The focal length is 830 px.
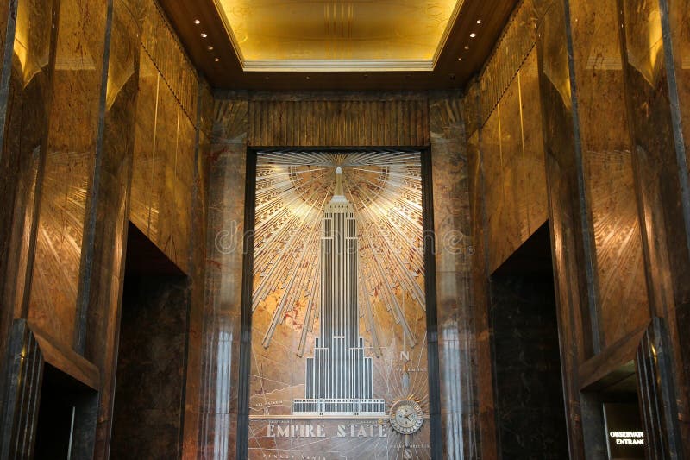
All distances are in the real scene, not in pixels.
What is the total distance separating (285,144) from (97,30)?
448 centimetres

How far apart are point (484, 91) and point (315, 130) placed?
242cm

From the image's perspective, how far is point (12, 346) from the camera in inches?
216

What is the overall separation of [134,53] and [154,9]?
4.53 ft

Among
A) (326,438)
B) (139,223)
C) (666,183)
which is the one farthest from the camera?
(326,438)

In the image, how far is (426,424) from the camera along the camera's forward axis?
34.7ft

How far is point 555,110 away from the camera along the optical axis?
26.0ft

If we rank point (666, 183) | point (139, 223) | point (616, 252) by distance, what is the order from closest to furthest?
1. point (666, 183)
2. point (616, 252)
3. point (139, 223)

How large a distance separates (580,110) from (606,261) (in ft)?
4.72

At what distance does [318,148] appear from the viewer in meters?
11.7

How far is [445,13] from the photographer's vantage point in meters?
10.9

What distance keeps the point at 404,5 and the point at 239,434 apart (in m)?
5.87

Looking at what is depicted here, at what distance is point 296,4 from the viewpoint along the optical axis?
35.4ft

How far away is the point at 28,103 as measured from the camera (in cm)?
577

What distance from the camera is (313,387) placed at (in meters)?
10.7

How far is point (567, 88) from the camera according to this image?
7.58m

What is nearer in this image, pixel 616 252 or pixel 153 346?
pixel 616 252

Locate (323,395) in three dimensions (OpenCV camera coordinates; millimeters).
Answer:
(-283, 2130, 10695)

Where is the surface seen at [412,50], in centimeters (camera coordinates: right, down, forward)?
(93, -247, 1146)

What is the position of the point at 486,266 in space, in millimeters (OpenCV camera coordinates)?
(1759, 452, 10367)

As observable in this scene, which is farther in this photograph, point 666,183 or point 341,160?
point 341,160

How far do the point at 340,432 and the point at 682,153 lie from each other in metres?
6.44

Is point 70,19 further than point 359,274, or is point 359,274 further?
point 359,274
